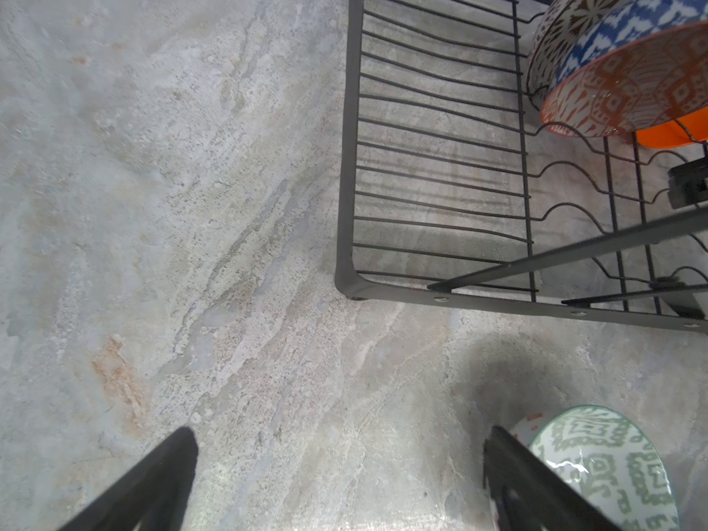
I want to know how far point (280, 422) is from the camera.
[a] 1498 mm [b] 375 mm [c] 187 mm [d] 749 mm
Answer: [c] 187 mm
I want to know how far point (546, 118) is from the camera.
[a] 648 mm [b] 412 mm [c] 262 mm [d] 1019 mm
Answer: [c] 262 mm
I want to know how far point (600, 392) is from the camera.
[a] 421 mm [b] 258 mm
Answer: [b] 258 mm
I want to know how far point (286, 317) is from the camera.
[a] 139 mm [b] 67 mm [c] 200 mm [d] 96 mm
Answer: [c] 200 mm
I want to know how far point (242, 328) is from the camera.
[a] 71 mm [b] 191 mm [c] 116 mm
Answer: [b] 191 mm
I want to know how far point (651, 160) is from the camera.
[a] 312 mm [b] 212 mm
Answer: [a] 312 mm
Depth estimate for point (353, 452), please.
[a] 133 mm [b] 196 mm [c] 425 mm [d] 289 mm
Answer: [b] 196 mm
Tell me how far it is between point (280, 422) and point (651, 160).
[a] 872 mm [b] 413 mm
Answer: [b] 413 mm
